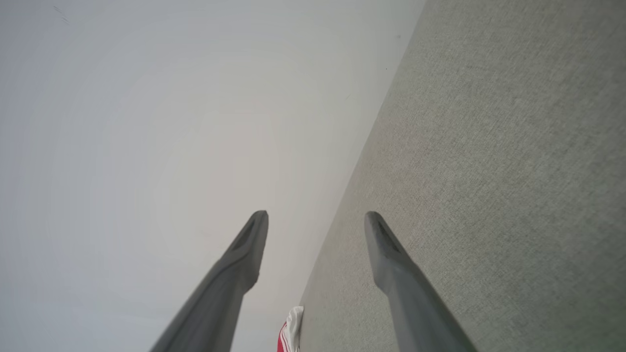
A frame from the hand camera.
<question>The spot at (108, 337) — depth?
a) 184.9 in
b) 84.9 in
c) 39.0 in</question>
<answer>c</answer>
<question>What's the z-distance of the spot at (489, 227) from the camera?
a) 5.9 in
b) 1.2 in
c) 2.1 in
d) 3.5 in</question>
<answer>a</answer>
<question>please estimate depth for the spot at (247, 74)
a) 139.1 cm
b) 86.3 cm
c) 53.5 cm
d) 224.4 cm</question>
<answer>c</answer>
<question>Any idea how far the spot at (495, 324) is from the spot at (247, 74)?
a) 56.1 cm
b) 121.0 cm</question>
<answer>a</answer>
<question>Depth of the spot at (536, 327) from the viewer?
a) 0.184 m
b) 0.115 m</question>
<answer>b</answer>
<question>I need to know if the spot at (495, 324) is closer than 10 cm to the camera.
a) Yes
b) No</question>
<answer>b</answer>
